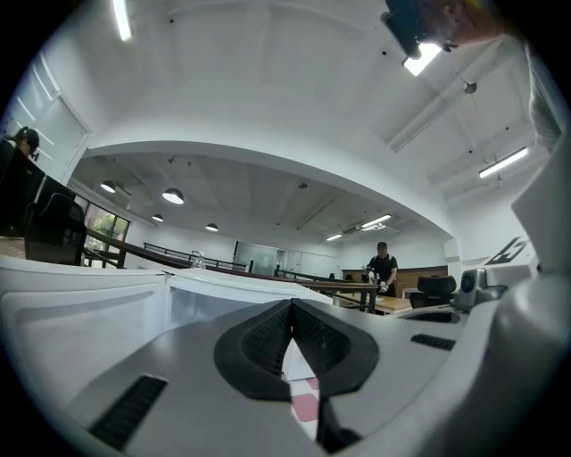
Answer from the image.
> Now determine: the spot located at <227, 284> or the spot at <321, 133>, which is farther from the camera?
the spot at <321, 133>
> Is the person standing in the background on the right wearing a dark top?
Yes
> Distance from camera to the spot at <343, 264>: does it exceed 3 m?
yes
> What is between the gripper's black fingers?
Something white with pinkish-red patches
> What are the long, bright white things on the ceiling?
Light fixtures
